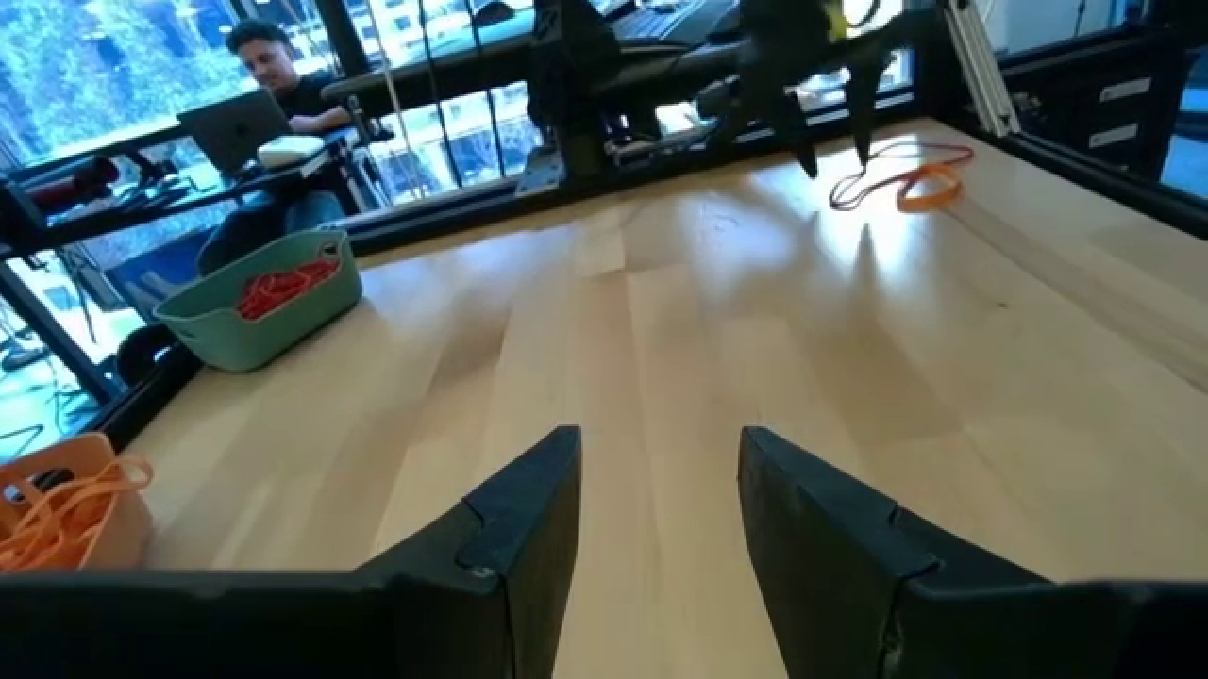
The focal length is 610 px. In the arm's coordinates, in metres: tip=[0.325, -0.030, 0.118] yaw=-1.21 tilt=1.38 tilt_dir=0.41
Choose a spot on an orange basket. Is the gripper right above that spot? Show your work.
Orange basket: pixel (72, 527)
Going straight down, the gripper lands: below the picture
Error right in the picture ≈ -0.313 m
Error up in the picture ≈ 0.129 m
Picture right, in the arm's axes = (cos(yaw), sin(yaw)) = (cos(-1.21), sin(-1.21)) = (0.353, -0.936)
Picture up, in the arm's axes = (-sin(yaw), cos(yaw)) = (0.936, 0.353)
Move = error right × picture right + error up × picture up = -0.313 × (0.353, -0.936) + 0.129 × (0.936, 0.353) = (0.010, 0.339) m
New position = tip + move = (0.325, -0.030) + (0.010, 0.339) = (0.335, 0.309) m
Distance to move = √(0.010² + 0.339²) = 0.339 m
Lined up (within 0.02 m)? 0.339 ≥ 0.02, so no
